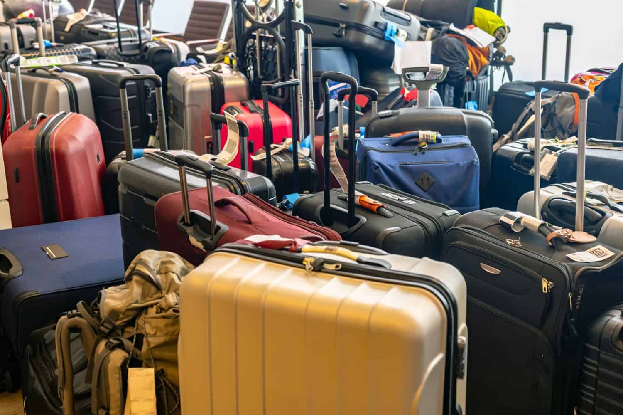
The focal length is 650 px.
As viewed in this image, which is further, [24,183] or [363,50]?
[363,50]

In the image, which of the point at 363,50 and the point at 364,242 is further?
the point at 363,50

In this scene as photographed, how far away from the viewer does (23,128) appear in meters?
2.83

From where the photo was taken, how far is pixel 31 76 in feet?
12.6

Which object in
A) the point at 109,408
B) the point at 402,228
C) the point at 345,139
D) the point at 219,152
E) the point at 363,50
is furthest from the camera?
the point at 363,50

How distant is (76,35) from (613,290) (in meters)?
6.03

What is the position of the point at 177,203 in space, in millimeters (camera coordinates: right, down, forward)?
(-393, -13, 1909)

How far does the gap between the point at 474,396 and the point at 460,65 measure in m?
3.52

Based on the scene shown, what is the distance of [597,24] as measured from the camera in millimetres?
5160

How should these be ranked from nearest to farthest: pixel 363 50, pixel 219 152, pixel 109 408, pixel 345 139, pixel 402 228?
pixel 109 408 < pixel 402 228 < pixel 219 152 < pixel 345 139 < pixel 363 50

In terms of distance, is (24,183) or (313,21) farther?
(313,21)

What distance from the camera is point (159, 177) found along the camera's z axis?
212cm

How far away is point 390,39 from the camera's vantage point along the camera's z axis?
4590 mm

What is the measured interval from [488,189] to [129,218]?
1.72 metres

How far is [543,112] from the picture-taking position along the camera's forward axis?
3.95 metres

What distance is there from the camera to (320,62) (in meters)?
4.35

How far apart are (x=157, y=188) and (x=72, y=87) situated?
2038 mm

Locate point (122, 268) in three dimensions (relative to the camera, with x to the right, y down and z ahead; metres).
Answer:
(-0.65, 0.21, 2.25)

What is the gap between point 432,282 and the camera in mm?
1170

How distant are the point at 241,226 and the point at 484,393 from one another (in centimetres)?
81

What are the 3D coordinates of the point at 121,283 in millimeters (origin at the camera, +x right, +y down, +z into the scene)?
(-634, 254, 2176)

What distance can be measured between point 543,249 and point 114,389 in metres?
1.13

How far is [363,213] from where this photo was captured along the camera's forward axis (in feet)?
6.95
